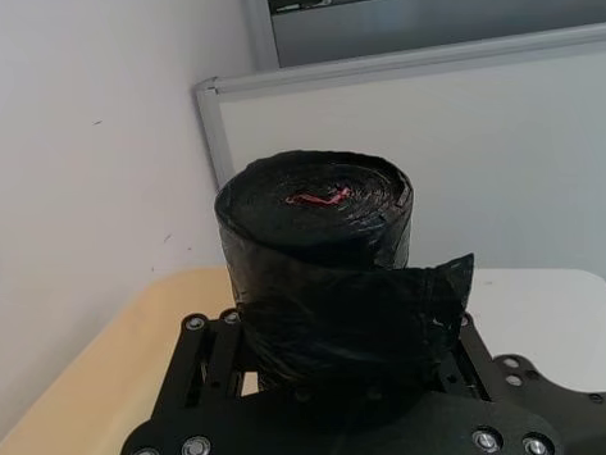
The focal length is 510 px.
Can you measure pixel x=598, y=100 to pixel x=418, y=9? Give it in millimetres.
About 432 millimetres.
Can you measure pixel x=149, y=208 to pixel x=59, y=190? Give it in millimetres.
About 156 millimetres.
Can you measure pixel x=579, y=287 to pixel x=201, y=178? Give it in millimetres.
About 526 millimetres.
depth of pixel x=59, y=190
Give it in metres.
About 0.477 metres.
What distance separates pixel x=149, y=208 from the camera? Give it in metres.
About 0.628 metres.
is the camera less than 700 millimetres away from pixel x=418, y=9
No.
